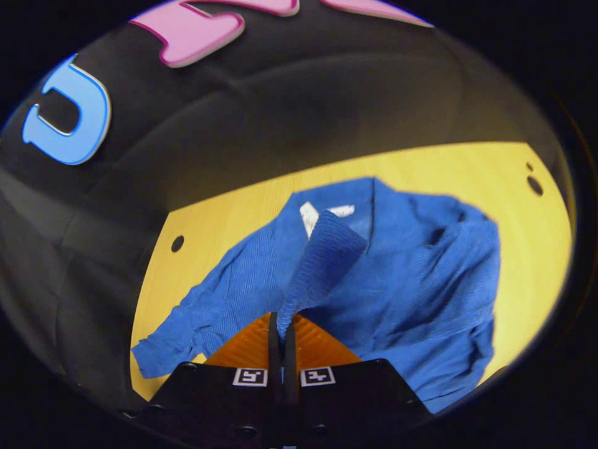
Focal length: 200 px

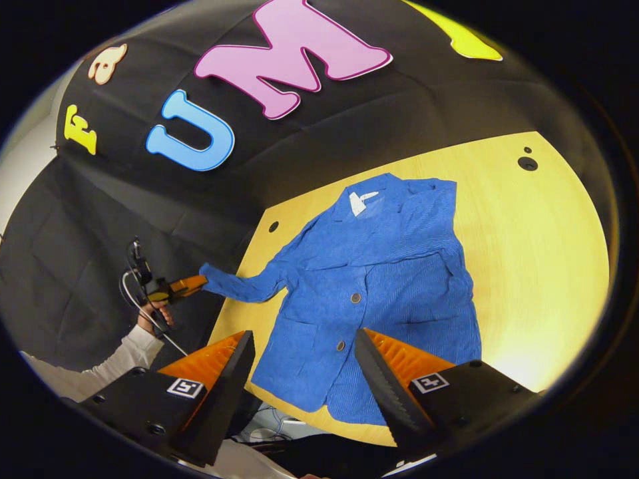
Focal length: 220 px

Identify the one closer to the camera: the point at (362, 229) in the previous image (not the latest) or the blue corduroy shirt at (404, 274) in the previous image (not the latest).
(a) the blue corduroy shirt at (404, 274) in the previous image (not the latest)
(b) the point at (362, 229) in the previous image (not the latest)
(a)
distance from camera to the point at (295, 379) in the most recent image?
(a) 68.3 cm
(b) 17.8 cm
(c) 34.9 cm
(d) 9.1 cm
(c)
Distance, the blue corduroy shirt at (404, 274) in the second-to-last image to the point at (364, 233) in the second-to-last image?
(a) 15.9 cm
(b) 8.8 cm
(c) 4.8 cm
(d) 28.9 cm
(b)
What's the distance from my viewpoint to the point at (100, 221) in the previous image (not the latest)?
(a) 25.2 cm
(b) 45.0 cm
(b)
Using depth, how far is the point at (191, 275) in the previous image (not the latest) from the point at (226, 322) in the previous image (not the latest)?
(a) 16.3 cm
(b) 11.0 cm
(a)
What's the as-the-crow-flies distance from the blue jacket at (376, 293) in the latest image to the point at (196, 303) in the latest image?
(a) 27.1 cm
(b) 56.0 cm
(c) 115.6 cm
(c)
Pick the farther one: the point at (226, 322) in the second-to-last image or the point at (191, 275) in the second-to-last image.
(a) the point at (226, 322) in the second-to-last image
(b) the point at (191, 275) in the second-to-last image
(b)
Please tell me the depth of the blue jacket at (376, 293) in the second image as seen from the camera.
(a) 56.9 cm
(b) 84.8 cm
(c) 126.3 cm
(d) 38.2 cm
(d)
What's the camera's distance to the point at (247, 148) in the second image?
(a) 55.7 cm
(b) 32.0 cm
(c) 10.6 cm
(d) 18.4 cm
(a)
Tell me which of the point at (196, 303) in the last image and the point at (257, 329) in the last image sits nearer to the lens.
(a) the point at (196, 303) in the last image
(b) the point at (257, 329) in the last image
(b)
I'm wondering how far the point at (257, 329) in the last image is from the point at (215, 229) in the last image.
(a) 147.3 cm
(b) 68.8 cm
(b)
